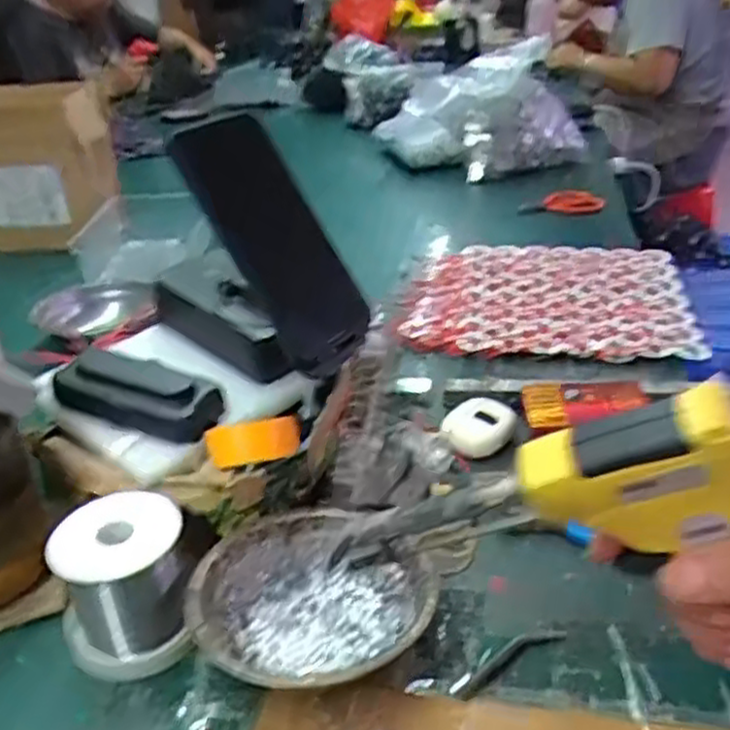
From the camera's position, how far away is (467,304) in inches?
29.93

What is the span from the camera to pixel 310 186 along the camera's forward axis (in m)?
1.611

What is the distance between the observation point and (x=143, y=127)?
5.669 feet

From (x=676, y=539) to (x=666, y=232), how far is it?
1696 mm

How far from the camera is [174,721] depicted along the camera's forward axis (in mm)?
386

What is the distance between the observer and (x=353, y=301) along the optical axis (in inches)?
20.36

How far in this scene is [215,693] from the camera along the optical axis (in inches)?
15.57

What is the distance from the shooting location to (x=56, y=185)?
0.964 meters

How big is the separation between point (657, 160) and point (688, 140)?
9.26 inches

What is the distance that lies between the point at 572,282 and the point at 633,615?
43.2 cm

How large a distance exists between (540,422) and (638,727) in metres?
0.236

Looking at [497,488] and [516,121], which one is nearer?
[497,488]

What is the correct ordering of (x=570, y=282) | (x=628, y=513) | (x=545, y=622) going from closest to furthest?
(x=628, y=513)
(x=545, y=622)
(x=570, y=282)

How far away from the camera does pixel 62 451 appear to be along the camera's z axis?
1.560 ft

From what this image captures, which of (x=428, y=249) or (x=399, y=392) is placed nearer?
(x=399, y=392)

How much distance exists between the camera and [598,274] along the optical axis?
798 mm

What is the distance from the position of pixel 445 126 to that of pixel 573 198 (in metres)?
0.298

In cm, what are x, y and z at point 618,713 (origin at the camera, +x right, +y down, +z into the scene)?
(12.2, 16.8, 37.2)

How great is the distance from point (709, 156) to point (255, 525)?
221.8 centimetres

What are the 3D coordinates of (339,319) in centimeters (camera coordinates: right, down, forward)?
(-1.7, -3.0, 51.0)

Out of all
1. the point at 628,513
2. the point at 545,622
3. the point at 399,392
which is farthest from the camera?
the point at 399,392

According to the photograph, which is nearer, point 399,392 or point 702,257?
point 399,392

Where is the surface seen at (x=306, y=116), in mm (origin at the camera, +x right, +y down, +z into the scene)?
(-133, -562, 1755)
